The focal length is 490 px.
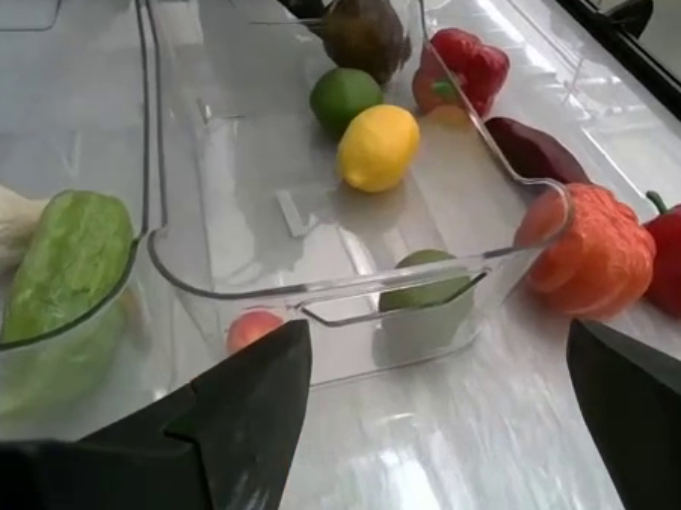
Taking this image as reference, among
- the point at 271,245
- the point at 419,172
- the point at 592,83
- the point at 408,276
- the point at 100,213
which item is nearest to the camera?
the point at 408,276

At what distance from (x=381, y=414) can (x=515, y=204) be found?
19.2 cm

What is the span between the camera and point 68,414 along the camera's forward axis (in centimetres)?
24.6

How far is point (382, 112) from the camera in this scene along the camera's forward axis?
0.328 metres

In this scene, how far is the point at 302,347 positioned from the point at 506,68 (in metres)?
0.361

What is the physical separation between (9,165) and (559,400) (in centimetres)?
38.0

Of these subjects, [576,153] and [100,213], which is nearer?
[100,213]

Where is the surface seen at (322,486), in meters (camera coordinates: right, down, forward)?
(-0.008, 0.108, 0.230)

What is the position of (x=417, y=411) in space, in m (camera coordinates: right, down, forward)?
(0.040, 0.082, 0.254)

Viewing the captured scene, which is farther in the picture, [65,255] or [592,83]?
[592,83]

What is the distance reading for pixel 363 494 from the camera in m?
0.228

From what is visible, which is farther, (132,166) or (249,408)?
(132,166)

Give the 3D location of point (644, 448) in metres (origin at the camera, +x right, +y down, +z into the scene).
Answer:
(0.049, 0.031, 0.074)

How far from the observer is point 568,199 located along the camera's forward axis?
0.236m

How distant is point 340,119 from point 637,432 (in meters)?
0.321

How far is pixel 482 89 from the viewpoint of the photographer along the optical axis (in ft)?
1.268

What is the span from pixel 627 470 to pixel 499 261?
0.381ft

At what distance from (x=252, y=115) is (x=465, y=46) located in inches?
6.92

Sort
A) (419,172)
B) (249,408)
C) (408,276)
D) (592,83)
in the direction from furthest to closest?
1. (592,83)
2. (419,172)
3. (408,276)
4. (249,408)

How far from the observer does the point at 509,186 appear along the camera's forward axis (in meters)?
0.368

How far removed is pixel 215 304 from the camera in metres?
0.168

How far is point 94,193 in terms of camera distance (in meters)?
0.265

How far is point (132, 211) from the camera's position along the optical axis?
33.0cm
